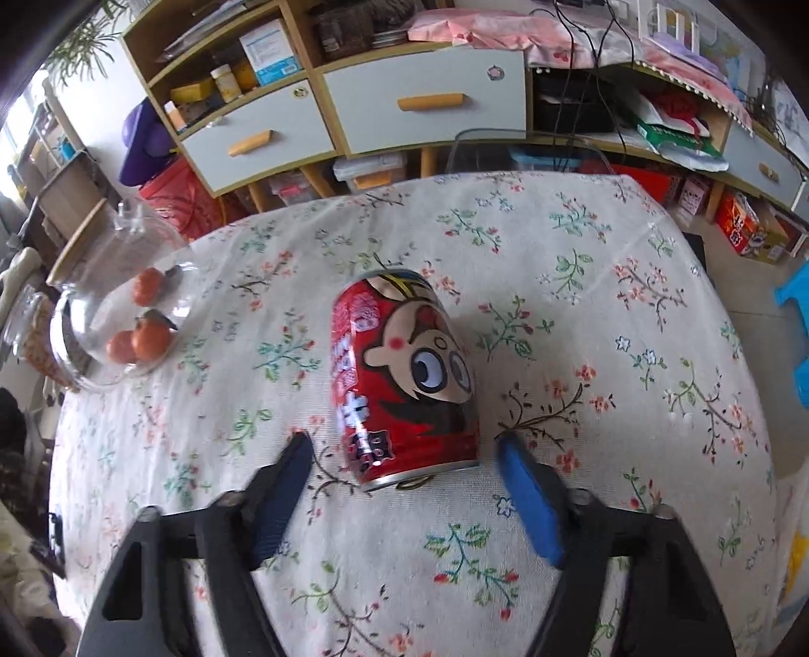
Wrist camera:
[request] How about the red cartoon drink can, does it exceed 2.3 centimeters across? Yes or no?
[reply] yes
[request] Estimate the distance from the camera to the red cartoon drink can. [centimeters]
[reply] approximately 10.6 centimeters
